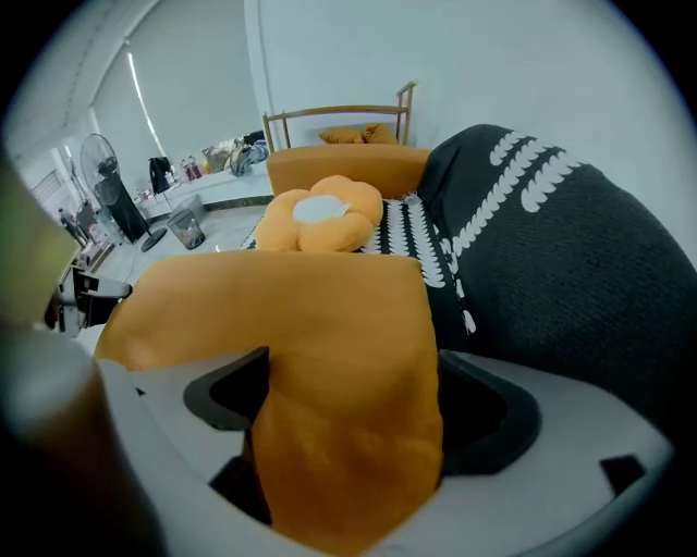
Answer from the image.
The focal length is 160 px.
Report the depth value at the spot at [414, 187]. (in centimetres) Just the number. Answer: 43
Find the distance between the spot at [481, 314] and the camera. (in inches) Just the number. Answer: 8
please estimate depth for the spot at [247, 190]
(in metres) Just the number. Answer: 1.20
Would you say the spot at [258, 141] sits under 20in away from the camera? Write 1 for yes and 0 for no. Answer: 0
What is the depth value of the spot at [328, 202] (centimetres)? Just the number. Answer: 34
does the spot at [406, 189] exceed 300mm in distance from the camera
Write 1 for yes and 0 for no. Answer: 1
